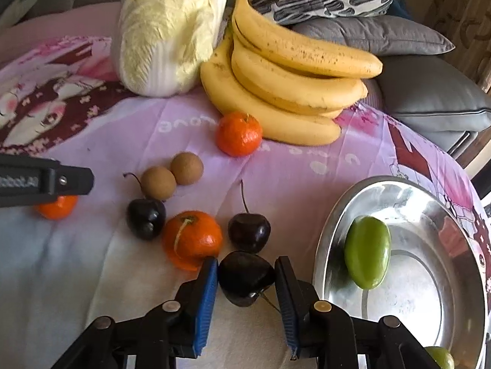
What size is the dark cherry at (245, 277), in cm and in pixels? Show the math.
Actual span ≈ 2.7 cm
Edge pixels: (225, 256), (260, 293)
Apparent span = √((260 - 225)² + (293 - 256)²) = 51 px
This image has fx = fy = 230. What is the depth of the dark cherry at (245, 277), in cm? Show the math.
Distance = focal length × actual span / apparent span = 230 × 2.7 / 51 = 12.2 cm
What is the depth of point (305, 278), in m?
0.151
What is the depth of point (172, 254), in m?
0.127
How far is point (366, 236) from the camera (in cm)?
14.5
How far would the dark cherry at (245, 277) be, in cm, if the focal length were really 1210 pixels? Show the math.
Distance = focal length × actual span / apparent span = 1210 × 2.7 / 51 = 64.1 cm
